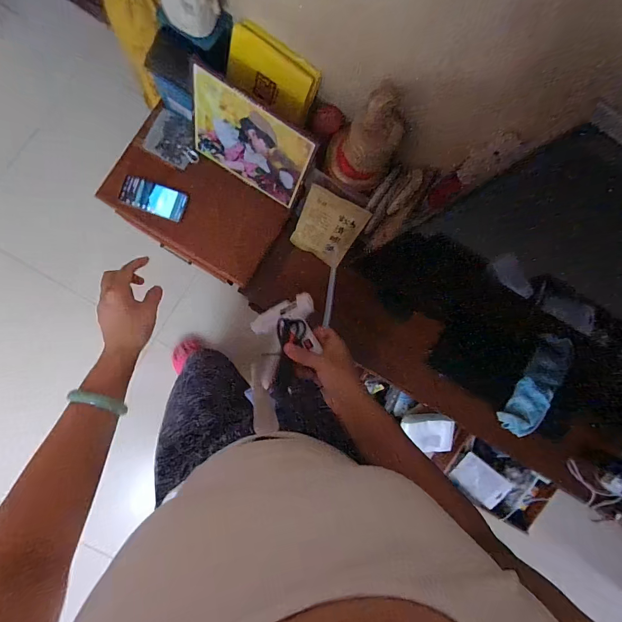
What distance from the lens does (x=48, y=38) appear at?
4.433 feet

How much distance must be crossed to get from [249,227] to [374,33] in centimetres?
50.9

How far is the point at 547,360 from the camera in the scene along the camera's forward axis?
94.9 cm

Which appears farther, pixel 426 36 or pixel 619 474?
pixel 619 474

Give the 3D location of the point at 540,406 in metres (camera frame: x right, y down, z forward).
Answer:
(0.708, 0.296, 1.048)

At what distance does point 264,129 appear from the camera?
2.403 feet

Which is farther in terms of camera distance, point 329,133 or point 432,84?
point 329,133

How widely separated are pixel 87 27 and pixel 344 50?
1298mm

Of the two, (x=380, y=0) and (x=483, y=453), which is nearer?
(x=380, y=0)

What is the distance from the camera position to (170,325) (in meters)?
1.296

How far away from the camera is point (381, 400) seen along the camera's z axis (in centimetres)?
124.1

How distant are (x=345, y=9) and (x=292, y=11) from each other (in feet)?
0.366

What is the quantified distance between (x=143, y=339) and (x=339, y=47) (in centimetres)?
71.8

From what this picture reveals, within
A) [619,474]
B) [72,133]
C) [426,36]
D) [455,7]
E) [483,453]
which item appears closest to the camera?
[455,7]

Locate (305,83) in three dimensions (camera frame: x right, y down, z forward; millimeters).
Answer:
(-12, -495, 737)

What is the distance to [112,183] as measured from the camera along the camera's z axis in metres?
0.874

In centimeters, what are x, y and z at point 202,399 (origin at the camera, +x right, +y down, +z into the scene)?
(-21.3, 17.3, 66.7)

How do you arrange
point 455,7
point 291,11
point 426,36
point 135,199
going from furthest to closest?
1. point 135,199
2. point 291,11
3. point 426,36
4. point 455,7

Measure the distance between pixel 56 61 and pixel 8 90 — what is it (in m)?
0.241

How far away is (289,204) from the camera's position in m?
0.900

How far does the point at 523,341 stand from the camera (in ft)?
3.200

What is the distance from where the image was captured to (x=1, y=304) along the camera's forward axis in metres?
1.492

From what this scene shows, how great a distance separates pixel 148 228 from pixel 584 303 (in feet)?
3.758
